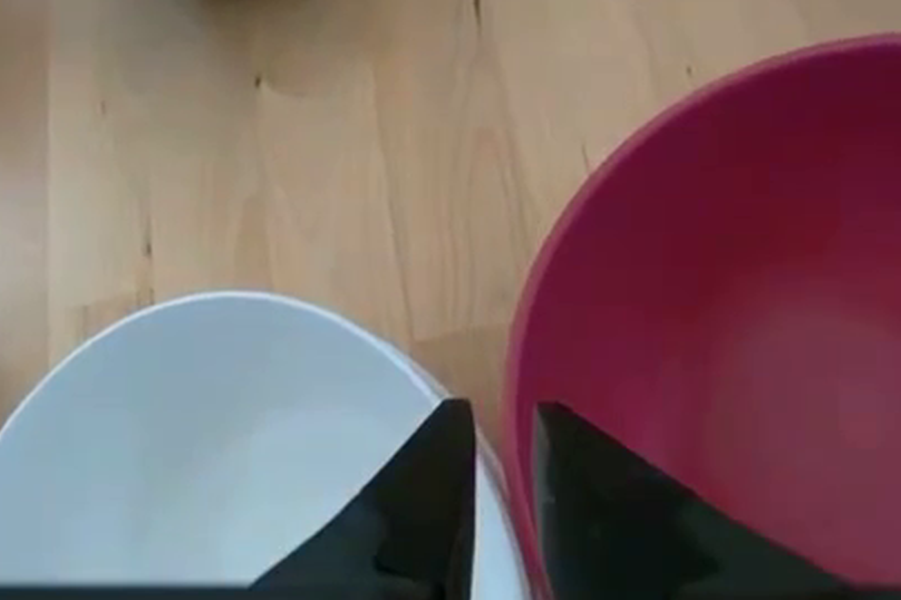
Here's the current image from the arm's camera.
> Which image half, right or left, should the arm drop a lid in so it is on the other side from the part of the pink bowl at (841, 304)?
left
> If the left and right halves of the photo were swapped, would the part of the pink bowl at (841, 304) end up in the right half?
no
